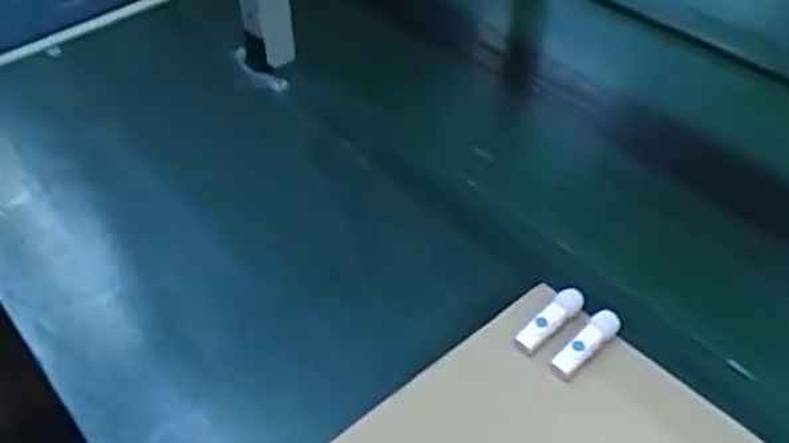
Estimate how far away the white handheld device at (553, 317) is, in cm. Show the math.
Edge pixels: (579, 290), (520, 350)
True span ≈ 6.4 cm
Apparent span = sqrt((579 - 520)^2 + (350 - 290)^2) = 84 px
Focal length ≈ 790 px
Distance = focal length * true span / apparent span = 790 * 6.4 / 84 = 60.2 cm
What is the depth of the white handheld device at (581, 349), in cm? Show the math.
Edge pixels: (554, 371), (616, 314)
True span ≈ 6.3 cm
Apparent span = sqrt((616 - 554)^2 + (371 - 314)^2) = 84 px
Distance = focal length * true span / apparent span = 790 * 6.3 / 84 = 59.2 cm
